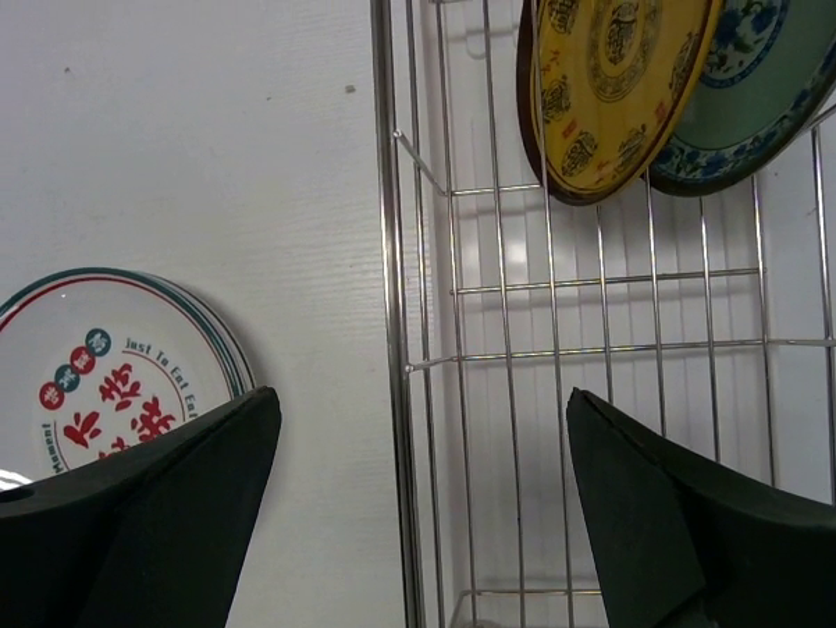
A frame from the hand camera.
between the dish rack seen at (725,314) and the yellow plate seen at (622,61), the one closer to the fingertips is the yellow plate.
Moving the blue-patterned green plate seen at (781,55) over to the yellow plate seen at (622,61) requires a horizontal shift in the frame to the left.
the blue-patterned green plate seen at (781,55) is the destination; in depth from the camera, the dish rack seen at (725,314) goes closer
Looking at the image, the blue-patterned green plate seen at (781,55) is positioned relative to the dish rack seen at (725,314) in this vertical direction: up.
